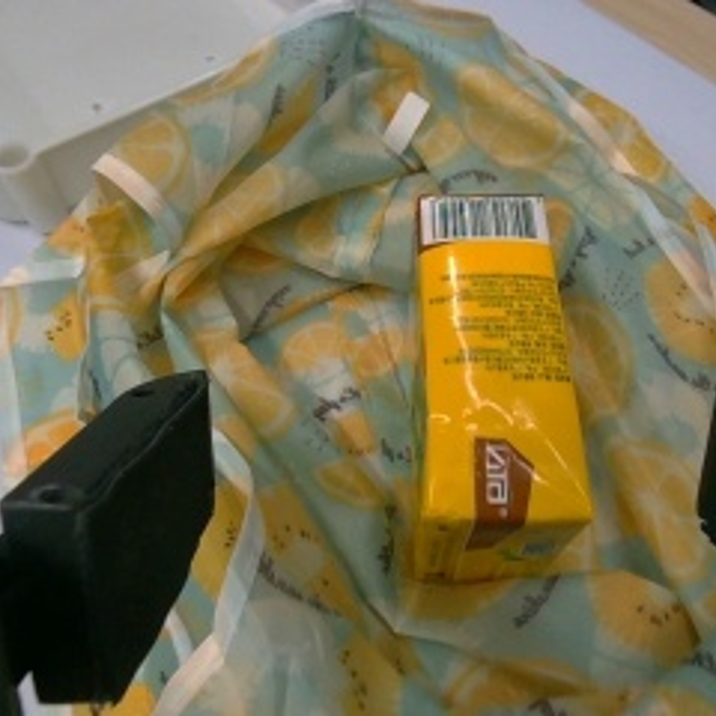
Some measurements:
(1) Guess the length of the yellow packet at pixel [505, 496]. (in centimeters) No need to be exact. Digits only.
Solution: 11
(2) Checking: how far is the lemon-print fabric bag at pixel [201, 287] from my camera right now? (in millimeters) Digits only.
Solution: 230
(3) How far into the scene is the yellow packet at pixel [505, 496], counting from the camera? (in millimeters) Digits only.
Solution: 154
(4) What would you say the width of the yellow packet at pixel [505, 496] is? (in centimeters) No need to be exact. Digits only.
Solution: 4
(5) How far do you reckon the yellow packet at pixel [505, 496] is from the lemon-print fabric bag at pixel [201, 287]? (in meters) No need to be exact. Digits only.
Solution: 0.13
